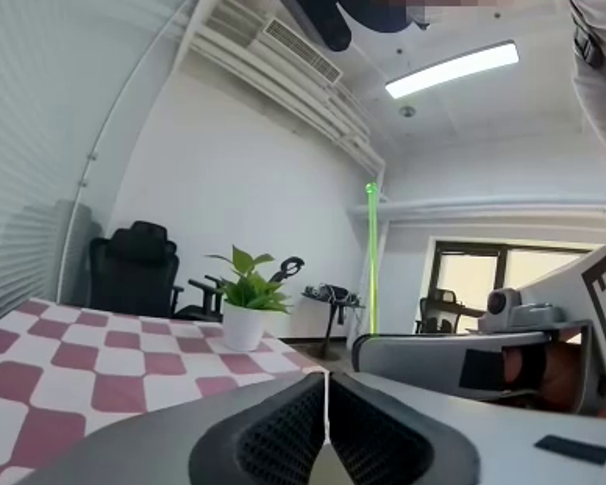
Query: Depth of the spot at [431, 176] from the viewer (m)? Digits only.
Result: 3.09
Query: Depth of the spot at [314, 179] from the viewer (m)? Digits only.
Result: 3.27
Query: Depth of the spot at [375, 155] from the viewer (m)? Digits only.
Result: 3.32
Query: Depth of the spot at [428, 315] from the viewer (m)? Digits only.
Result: 2.76
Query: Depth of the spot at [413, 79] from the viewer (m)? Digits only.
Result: 1.85
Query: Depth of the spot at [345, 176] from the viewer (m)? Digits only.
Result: 3.68
